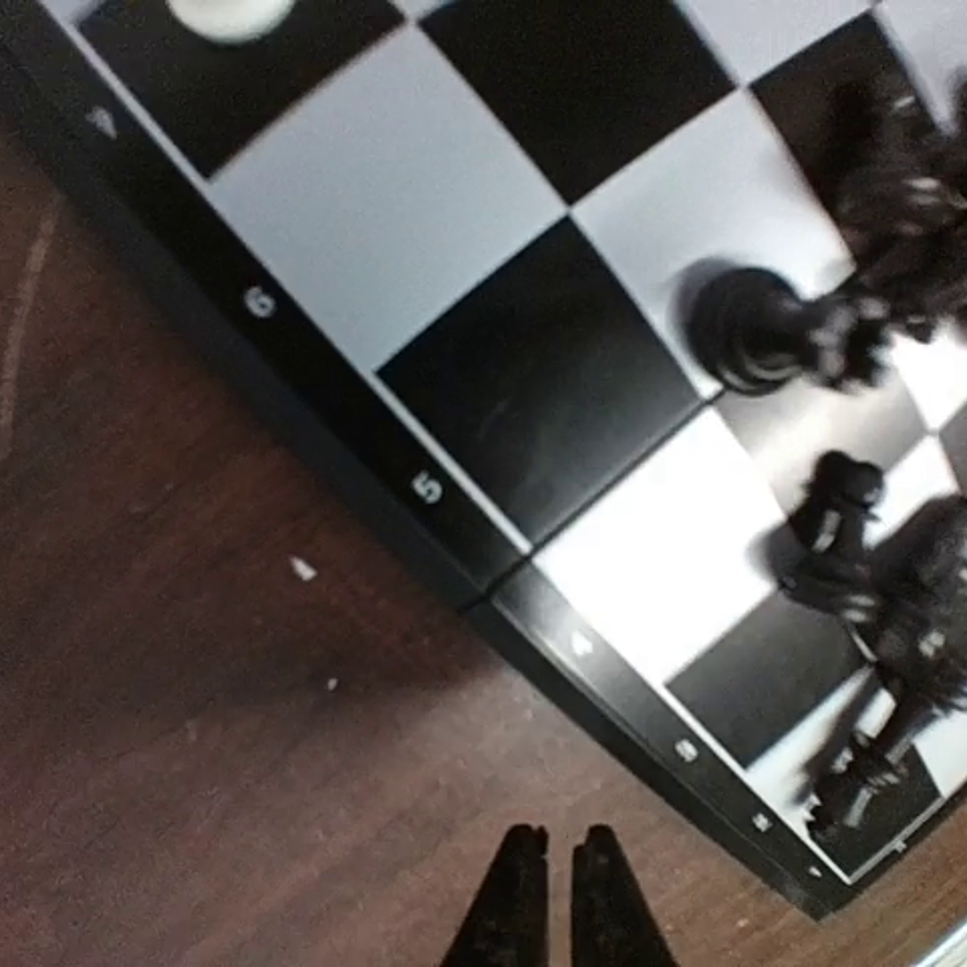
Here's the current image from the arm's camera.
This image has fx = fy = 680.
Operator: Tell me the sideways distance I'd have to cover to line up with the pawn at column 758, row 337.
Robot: From here, 0.026 m to the right.
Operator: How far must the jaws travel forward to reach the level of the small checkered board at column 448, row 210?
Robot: About 0.024 m.
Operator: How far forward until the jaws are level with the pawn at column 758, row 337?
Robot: Estimated 0.026 m.
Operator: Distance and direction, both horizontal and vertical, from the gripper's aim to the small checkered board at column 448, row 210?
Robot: 0.015 m to the left and 0.087 m up.
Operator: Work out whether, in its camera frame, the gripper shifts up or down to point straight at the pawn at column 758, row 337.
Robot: Up in the wrist-cam view.
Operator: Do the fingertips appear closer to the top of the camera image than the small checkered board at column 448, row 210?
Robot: No.
